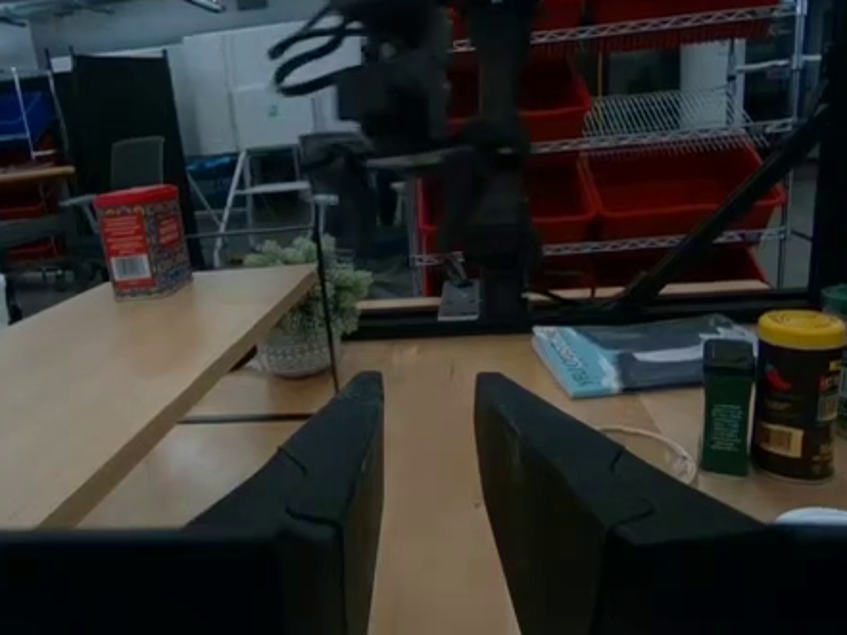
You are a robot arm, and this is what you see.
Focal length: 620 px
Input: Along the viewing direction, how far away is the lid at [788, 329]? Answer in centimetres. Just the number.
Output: 39.3
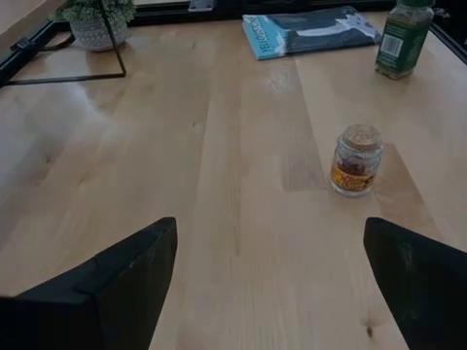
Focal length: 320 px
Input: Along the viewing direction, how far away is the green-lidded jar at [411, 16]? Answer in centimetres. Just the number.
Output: 38.7
